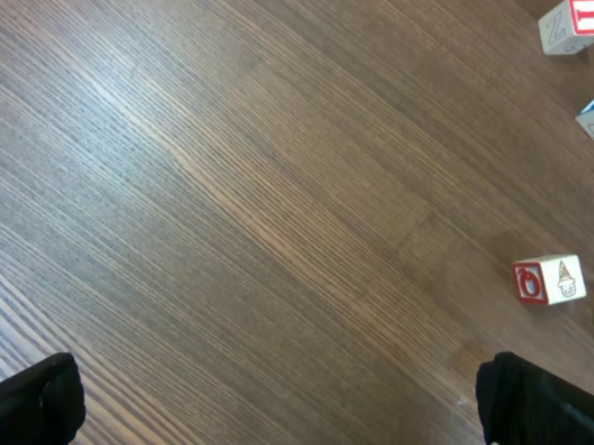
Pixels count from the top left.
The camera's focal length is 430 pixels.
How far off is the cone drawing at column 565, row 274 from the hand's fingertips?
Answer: 27.1 cm.
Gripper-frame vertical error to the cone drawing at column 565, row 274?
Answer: Down: 8.4 cm.
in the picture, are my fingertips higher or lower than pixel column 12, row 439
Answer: Higher.
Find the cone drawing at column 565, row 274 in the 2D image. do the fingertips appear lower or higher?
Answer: Lower.
